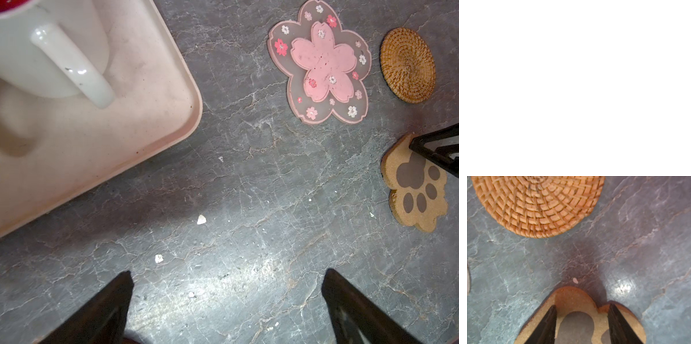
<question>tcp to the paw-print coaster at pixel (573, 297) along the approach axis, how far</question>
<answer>0.6 centimetres</answer>
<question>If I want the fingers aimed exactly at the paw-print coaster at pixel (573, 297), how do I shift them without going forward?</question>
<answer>0.5 centimetres to the left and 0.9 centimetres up</answer>
